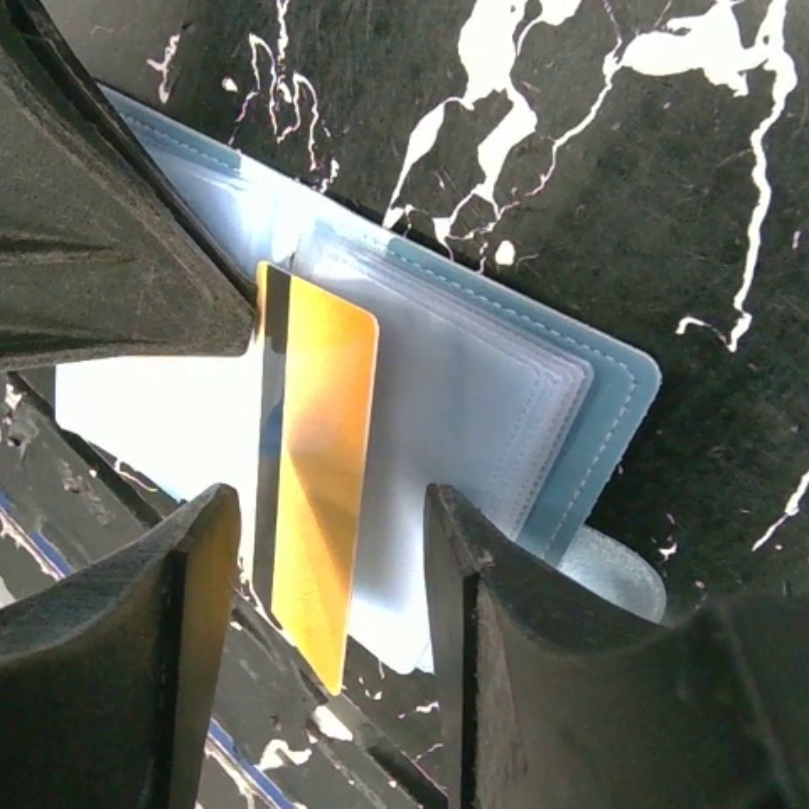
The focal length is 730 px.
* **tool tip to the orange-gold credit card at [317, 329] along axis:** 1.3 inches
